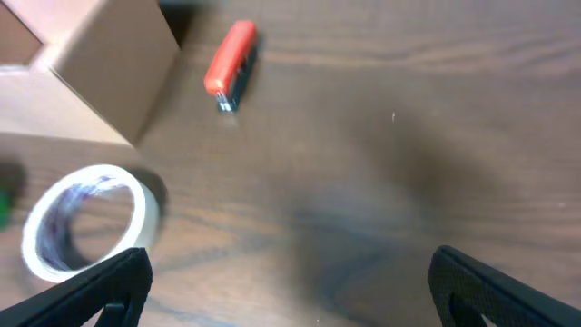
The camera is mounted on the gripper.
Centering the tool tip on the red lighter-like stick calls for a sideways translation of 2 inches left.
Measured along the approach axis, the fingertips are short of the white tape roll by 5 inches.
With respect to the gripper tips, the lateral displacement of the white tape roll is 7 inches left.
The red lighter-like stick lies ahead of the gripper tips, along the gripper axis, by 8 inches.
